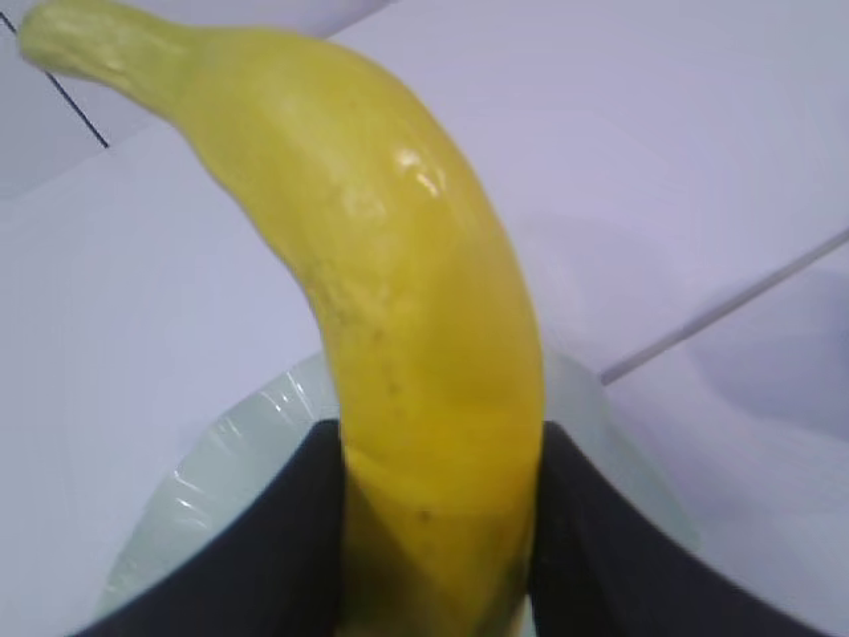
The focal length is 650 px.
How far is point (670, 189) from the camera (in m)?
0.386
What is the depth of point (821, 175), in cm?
35.3
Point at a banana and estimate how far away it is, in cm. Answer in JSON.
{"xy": [349, 178], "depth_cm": 9.3}
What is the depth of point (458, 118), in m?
0.525
